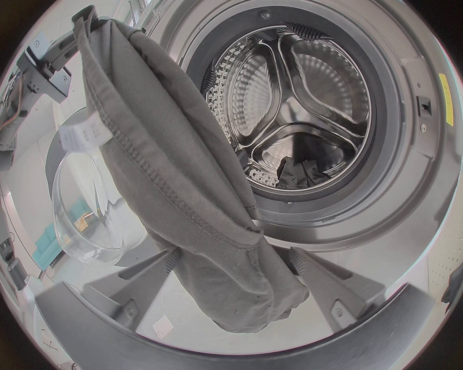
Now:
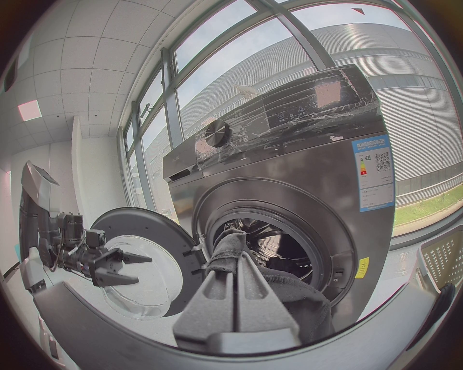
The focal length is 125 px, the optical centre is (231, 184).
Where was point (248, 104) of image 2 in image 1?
out of view
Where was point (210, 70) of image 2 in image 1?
out of view
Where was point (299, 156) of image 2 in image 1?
out of view
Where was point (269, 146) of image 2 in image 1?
out of view
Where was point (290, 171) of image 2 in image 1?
out of view
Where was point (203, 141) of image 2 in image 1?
out of view
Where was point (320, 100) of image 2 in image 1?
out of view
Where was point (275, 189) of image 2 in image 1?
out of view
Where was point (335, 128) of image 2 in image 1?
out of view
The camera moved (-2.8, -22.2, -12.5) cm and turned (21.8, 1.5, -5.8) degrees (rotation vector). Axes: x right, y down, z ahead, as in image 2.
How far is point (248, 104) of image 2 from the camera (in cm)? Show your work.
Same point in image 1: out of view, so can't triangulate
Estimated depth ≈ 21.6 cm
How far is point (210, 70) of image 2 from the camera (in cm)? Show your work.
Same point in image 1: out of view, so can't triangulate
Estimated depth ≈ 100.5 cm
